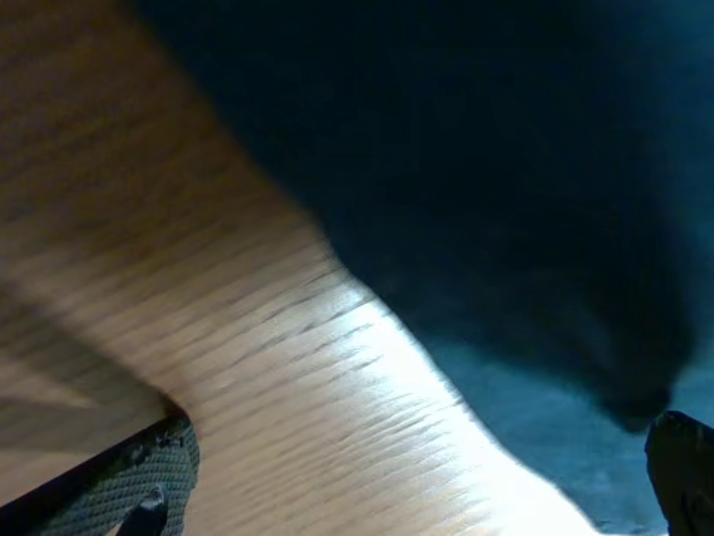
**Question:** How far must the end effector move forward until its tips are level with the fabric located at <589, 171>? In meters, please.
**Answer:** 0.013 m.

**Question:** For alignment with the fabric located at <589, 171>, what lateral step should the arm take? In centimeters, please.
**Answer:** 3.0 cm to the right.

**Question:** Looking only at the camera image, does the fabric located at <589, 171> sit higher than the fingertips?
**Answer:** Yes.

